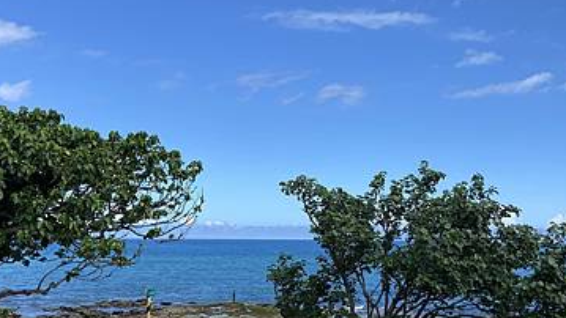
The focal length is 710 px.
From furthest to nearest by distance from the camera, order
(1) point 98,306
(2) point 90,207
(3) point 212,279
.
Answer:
(3) point 212,279 → (1) point 98,306 → (2) point 90,207

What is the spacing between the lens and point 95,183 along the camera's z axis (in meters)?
11.6

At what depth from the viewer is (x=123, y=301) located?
133 feet

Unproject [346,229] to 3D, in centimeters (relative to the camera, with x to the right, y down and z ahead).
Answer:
(121, 135, 1362)

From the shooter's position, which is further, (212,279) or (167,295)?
(212,279)

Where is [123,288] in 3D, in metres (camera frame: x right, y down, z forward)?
(-12.21, 10.00, 54.70)

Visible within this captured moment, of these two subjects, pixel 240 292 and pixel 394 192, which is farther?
pixel 240 292

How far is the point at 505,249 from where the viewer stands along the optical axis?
13.5 metres

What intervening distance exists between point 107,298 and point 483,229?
1449 inches

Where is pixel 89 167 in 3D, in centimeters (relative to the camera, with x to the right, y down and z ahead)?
(-304, 14, 1131)

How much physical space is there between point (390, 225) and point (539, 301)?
320cm

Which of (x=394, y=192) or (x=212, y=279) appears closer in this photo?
(x=394, y=192)

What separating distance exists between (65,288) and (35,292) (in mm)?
40551

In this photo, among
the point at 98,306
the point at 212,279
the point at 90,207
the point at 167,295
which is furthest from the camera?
the point at 212,279

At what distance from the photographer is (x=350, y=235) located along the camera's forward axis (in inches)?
536

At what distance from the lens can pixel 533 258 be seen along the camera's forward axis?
13.5 metres

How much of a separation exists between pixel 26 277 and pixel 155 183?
185 feet

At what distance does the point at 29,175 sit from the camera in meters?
10.8

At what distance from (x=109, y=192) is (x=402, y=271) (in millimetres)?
5610

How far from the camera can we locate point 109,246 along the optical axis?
37.6 feet

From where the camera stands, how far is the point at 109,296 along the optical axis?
156ft

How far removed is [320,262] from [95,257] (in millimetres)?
4611

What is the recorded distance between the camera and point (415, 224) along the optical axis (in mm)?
13767
